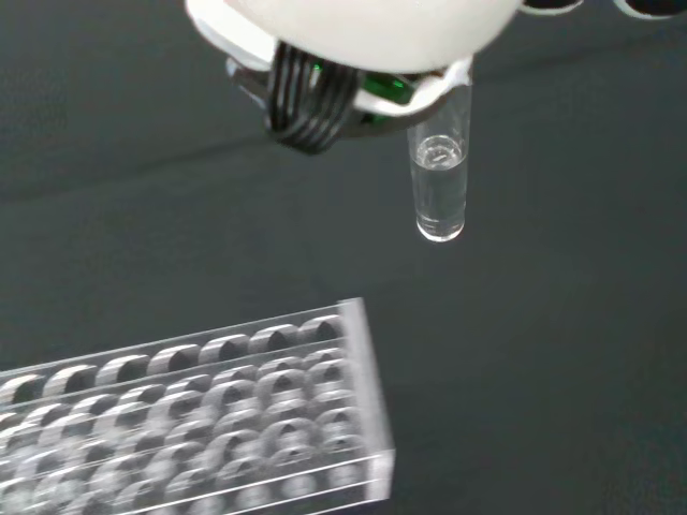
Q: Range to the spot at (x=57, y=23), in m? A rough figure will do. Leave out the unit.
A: 0.59
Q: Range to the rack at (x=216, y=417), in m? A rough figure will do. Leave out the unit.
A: 0.37
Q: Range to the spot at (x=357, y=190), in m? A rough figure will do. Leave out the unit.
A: 0.47
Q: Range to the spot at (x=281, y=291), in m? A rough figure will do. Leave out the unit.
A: 0.42
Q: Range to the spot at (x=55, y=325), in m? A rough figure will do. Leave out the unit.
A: 0.41
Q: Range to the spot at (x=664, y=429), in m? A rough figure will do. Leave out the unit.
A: 0.37
